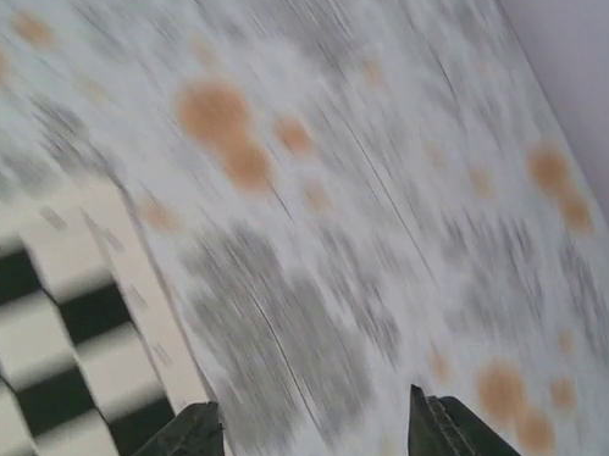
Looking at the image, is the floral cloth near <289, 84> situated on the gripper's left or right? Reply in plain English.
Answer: To bring the tool in line with the floral cloth near <289, 84>, nudge it left.
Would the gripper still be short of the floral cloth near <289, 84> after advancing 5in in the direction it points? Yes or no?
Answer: Yes
